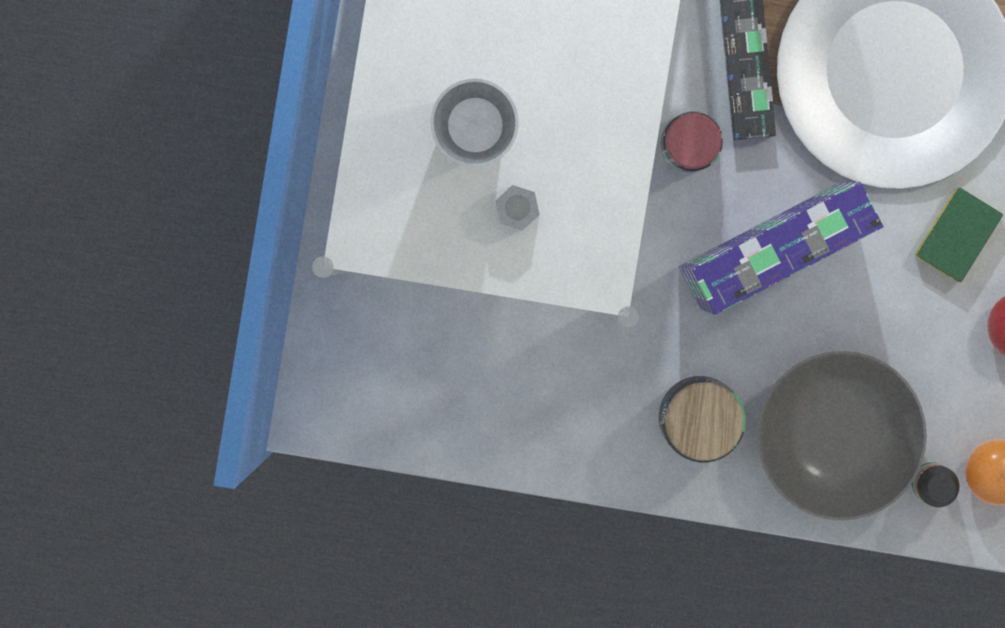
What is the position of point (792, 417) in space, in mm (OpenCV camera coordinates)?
(314, 112, 4021)

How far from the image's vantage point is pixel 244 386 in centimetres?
357.7

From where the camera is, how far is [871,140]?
401.5 cm

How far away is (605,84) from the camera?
3544 millimetres

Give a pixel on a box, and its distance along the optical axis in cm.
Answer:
[780,246], 373.9 cm

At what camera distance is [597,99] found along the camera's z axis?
3544 millimetres

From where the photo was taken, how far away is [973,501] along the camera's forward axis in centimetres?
403.0

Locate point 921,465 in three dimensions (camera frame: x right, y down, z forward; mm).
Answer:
(454, 165, 4025)

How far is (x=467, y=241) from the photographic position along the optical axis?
3.547m

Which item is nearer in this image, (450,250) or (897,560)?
(450,250)

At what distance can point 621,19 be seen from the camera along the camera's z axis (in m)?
3.542

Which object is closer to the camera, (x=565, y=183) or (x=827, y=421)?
(x=565, y=183)

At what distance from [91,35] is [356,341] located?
914mm

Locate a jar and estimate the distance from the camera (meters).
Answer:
(691, 141), 3.923 meters

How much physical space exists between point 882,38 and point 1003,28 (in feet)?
0.429

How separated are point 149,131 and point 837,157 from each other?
1.119 metres

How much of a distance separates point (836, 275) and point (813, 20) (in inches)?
10.87

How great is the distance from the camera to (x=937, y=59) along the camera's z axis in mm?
4015

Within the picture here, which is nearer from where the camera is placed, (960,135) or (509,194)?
(509,194)
